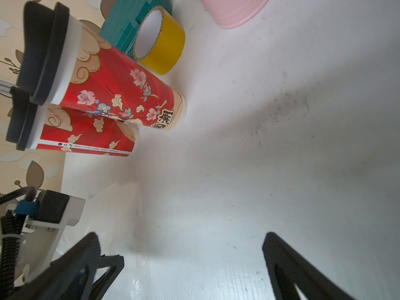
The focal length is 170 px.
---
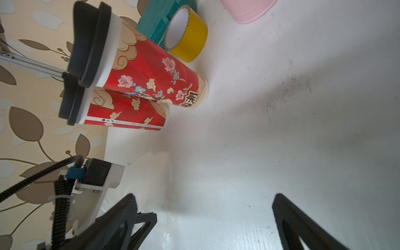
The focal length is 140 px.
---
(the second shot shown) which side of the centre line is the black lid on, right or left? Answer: Left.
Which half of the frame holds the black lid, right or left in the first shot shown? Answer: Left.
